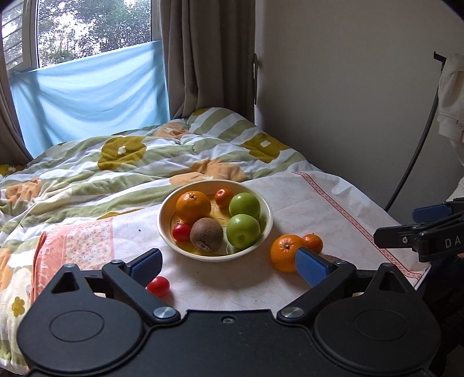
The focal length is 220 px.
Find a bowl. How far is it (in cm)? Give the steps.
Pixel: (166, 215)
Opposite edges: (156, 220), (273, 220)
Apparent size = 273 - 156 = 117 px
Physical size ≈ 19.9 cm
Depth = focal length * physical size / apparent size = 220 * 19.9 / 117 = 37.4 cm
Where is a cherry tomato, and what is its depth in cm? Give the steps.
Pixel: (181, 232)
Opposite edges: (180, 241), (182, 223)
Apparent size = sqrt((182 - 180)^2 + (241 - 223)^2) = 18 px
Physical size ≈ 3.0 cm
Depth = focal length * physical size / apparent size = 220 * 3.0 / 18 = 36.7 cm
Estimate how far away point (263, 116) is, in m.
1.459
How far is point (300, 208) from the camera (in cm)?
44.3
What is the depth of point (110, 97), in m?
1.232
